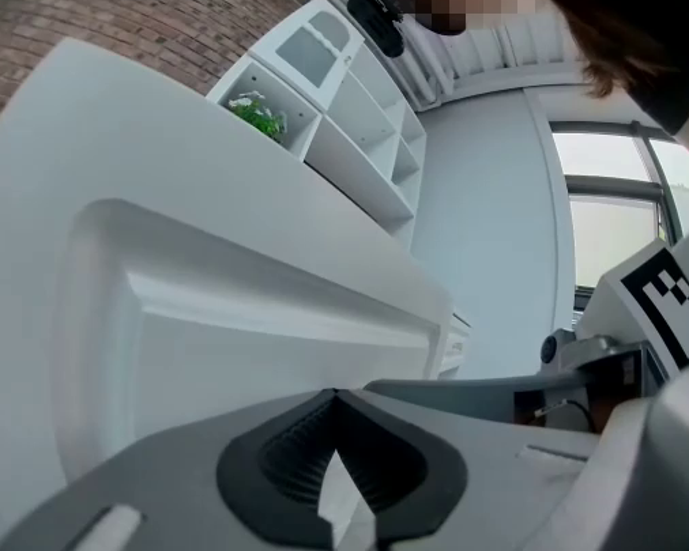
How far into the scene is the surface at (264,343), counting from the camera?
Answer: Looks like 9.4cm.
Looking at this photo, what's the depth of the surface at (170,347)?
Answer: Approximately 6.5cm.
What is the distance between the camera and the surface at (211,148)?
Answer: That's 6.8cm.
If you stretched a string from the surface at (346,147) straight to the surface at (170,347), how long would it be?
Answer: roughly 83.3cm
